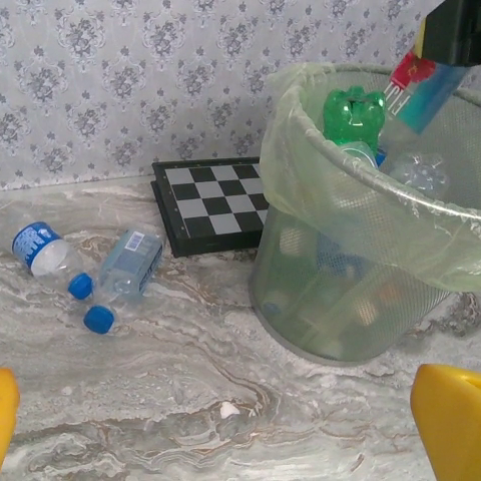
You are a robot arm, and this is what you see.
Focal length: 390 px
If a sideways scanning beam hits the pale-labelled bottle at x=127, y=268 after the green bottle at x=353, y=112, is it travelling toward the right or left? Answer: Left
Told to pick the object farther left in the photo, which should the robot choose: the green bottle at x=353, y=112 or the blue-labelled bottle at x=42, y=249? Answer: The blue-labelled bottle
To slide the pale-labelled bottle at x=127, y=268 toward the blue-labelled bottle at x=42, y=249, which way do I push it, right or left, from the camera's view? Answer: Left
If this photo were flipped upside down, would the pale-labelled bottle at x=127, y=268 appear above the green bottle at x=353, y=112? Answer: Yes
